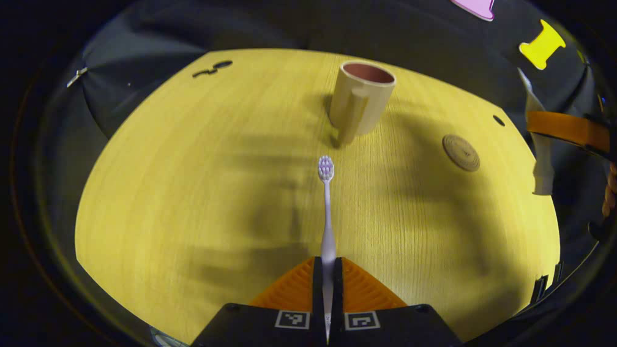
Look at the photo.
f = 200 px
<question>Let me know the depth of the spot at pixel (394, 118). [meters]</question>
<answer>0.313</answer>
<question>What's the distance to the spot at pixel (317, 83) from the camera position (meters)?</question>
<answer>0.361</answer>
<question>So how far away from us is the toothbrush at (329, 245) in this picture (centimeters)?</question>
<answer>13.6</answer>
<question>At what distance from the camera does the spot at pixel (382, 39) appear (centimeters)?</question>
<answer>37.4</answer>
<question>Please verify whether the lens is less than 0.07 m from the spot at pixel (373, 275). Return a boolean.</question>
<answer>false</answer>
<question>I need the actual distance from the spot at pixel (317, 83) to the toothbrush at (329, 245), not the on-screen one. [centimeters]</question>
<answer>35.1</answer>
